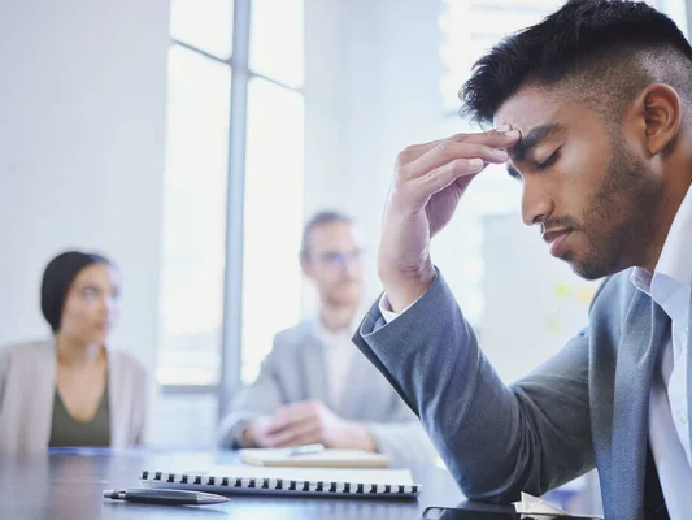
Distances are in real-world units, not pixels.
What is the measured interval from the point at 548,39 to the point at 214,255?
3287 mm

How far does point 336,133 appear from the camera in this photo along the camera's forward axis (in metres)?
4.85

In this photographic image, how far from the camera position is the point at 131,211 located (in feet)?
12.1

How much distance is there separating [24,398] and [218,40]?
93.5 inches

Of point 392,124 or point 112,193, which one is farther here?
point 392,124

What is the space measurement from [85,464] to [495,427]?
725 mm

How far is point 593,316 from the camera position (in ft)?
3.77

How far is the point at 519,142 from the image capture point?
1047 millimetres

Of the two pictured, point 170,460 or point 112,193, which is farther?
point 112,193

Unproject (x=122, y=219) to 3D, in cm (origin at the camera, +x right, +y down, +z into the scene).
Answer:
(-105, -19, 364)

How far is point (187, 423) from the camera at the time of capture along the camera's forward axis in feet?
12.9

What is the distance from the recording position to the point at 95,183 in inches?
140

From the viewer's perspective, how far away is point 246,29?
174 inches

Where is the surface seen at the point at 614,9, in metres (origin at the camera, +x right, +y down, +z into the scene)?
(0.38, -0.36, 1.08)

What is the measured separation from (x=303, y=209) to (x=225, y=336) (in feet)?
2.99

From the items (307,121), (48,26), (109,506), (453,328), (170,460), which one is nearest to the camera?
(109,506)

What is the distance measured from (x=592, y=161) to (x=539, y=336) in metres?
2.89

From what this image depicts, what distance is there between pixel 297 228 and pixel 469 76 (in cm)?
346

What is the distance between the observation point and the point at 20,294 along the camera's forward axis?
3249mm

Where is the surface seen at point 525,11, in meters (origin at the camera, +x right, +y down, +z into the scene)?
(1.05, -1.45, 4.46)

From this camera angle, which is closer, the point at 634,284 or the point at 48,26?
the point at 634,284

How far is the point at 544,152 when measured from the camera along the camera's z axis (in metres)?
1.03

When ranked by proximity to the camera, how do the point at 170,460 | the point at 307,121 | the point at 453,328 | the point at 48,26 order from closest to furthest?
the point at 453,328
the point at 170,460
the point at 48,26
the point at 307,121
